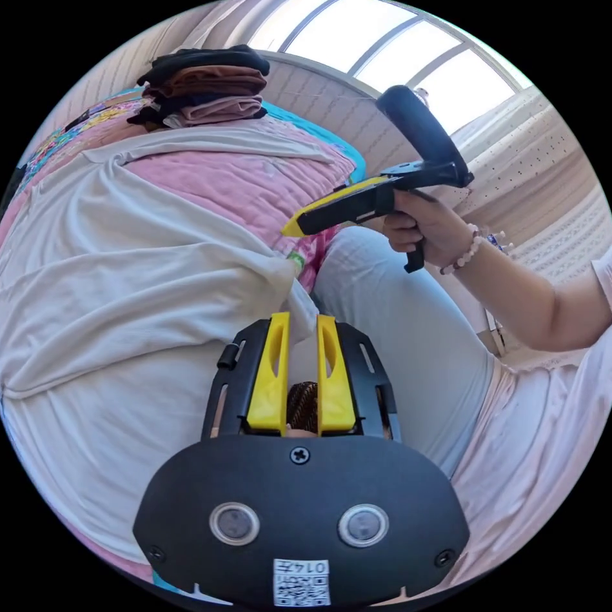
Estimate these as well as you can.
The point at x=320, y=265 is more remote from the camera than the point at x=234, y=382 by ten inches.
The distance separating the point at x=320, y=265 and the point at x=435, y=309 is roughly eight inches.
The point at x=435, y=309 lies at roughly nine inches from the camera.
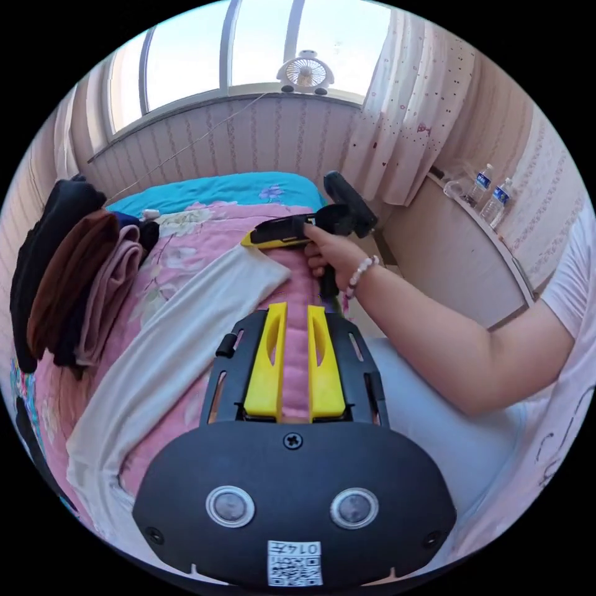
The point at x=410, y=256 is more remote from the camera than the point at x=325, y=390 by forty-three inches.
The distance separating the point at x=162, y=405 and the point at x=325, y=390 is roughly ten inches.
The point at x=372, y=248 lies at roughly fifty-five inches from the camera.
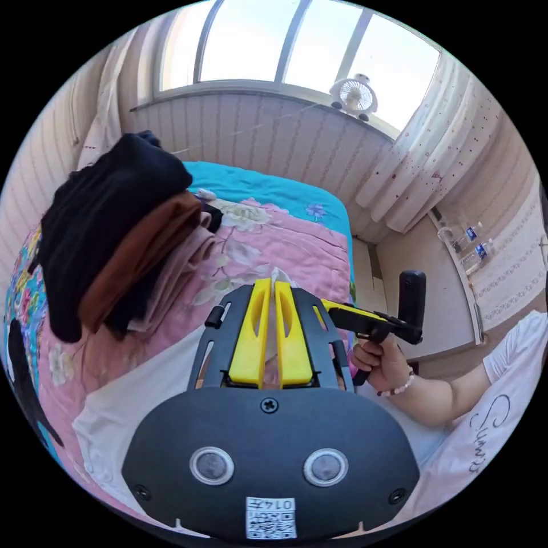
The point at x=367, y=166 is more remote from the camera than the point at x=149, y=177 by thirty inches.
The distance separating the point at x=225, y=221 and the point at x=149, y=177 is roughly eleven inches.
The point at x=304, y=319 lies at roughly three inches from the camera.
